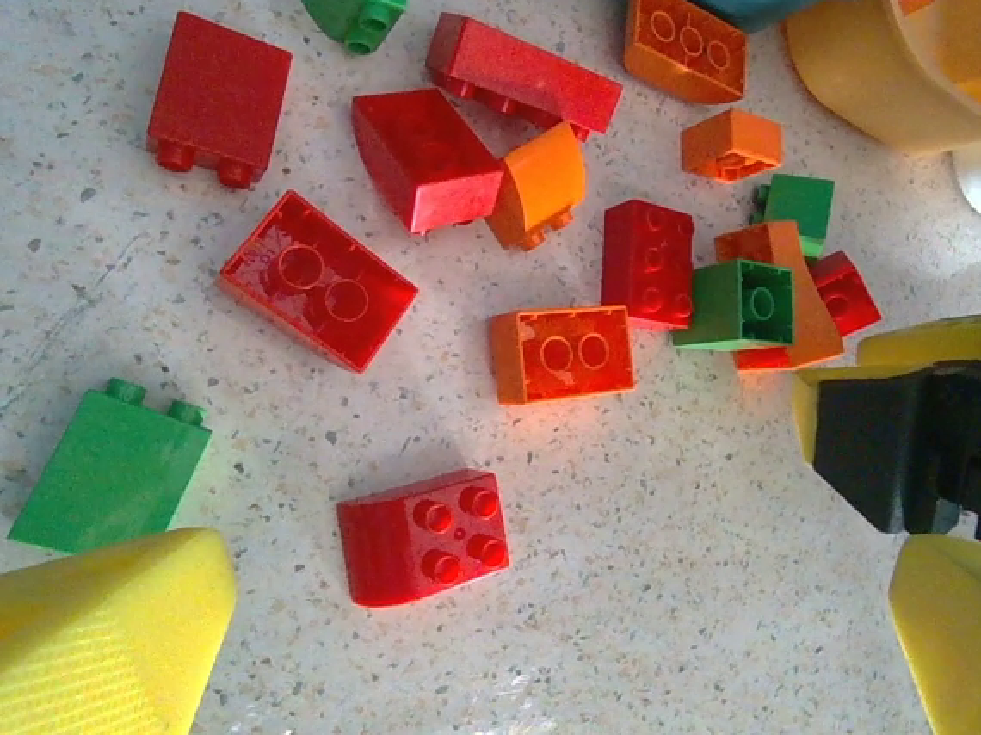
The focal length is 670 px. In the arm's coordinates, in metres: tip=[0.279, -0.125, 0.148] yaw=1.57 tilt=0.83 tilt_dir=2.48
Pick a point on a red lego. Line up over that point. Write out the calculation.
Red lego: at (300, 271)
Going straight down, the gripper lands at: (313, 486)
Error right in the image ≈ -0.012 m
Error up in the image ≈ 0.062 m
Image right, in the arm's axes = (cos(yaw), sin(yaw)) = (cos(1.57), sin(1.57)) = (0.001, 1.000)
Image up, in the arm's axes = (-sin(yaw), cos(yaw)) = (-1.000, 0.001)
Move = error right × image right + error up × image up = -0.012 × (0.001, 1.000) + 0.062 × (-1.000, 0.001) = (-0.062, -0.012) m
New position = tip + move = (0.279, -0.125) + (-0.062, -0.012) = (0.217, -0.137) m
Length of the move = √((-0.062)² + (-0.012)²) = 0.063 m
Lined up before moving (within 0.02 m)? 0.063 ≥ 0.02, so no
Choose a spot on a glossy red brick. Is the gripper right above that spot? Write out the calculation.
Glossy red brick: at (425, 537)
Going straight down, the gripper lands at: (313, 486)
Error right in the image ≈ 0.030 m
Error up in the image ≈ -0.015 m
Image right, in the arm's axes = (cos(yaw), sin(yaw)) = (cos(1.57), sin(1.57)) = (0.001, 1.000)
Image up, in the arm's axes = (-sin(yaw), cos(yaw)) = (-1.000, 0.001)
Move = error right × image right + error up × image up = 0.030 × (0.001, 1.000) + (-0.015) × (-1.000, 0.001) = (0.015, 0.030) m
New position = tip + move = (0.279, -0.125) + (0.015, 0.030) = (0.294, -0.095) m
Length of the move = √(0.015² + 0.030²) = 0.034 m
Lined up (within 0.02 m)? 0.034 ≥ 0.02, so no
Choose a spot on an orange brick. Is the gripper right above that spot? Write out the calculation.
Orange brick: at (682, 50)
Going straight down, the gripper lands at: (313, 486)
Error right in the image ≈ 0.135 m
Error up in the image ≈ 0.176 m
Image right, in the arm's axes = (cos(yaw), sin(yaw)) = (cos(1.57), sin(1.57)) = (0.001, 1.000)
Image up, in the arm's axes = (-sin(yaw), cos(yaw)) = (-1.000, 0.001)
Move = error right × image right + error up × image up = 0.135 × (0.001, 1.000) + 0.176 × (-1.000, 0.001) = (-0.176, 0.135) m
New position = tip + move = (0.279, -0.125) + (-0.176, 0.135) = (0.103, 0.010) m
Length of the move = √((-0.176)² + 0.135²) = 0.222 m
Lined up (within 0.02 m)? 0.222 ≥ 0.02, so no
